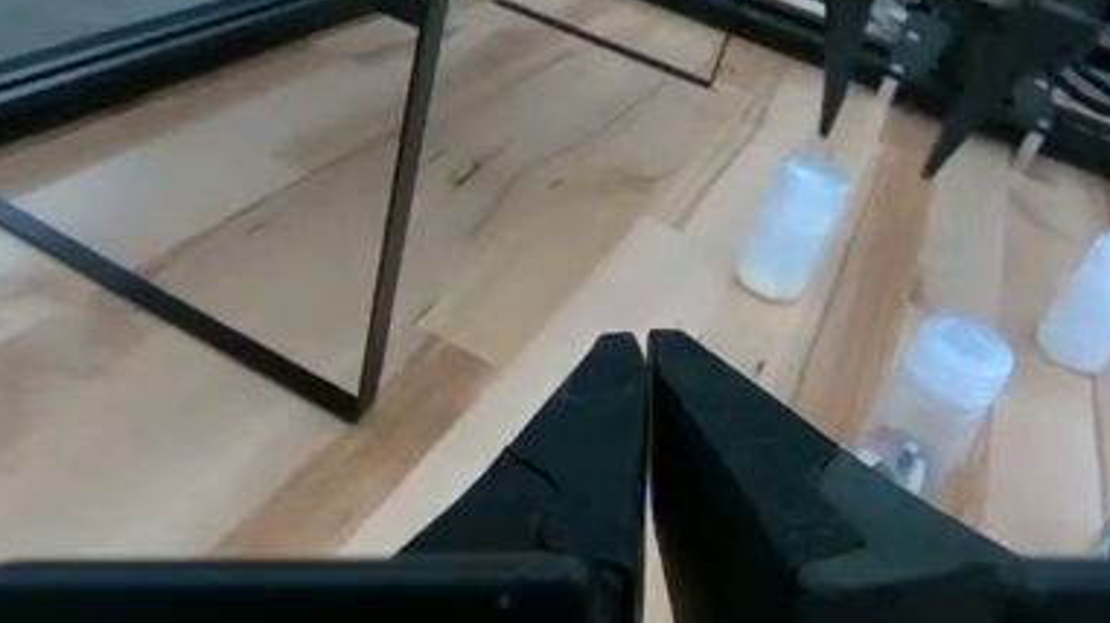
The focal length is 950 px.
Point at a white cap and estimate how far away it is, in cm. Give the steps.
Pixel: (962, 362)
Opposite edges: (915, 338), (1003, 382)
Apparent size = √((1003 − 915)² + (382 − 338)²) = 98 px
Physical size ≈ 3.2 cm
Distance = focal length × physical size ÷ apparent size = 950 × 3.2 ÷ 98 = 31.0 cm
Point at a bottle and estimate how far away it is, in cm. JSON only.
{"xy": [1091, 318], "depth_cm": 43.4}
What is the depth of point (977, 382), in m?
0.32
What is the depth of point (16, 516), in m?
0.25
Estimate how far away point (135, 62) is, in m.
0.45
